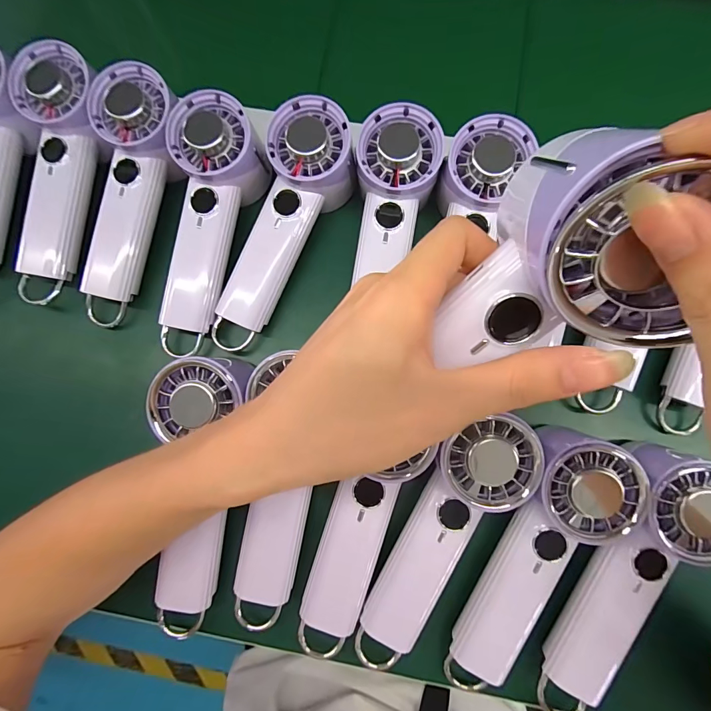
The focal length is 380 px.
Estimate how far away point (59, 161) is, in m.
0.287
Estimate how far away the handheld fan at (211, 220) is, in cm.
30.0
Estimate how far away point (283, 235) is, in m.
0.279
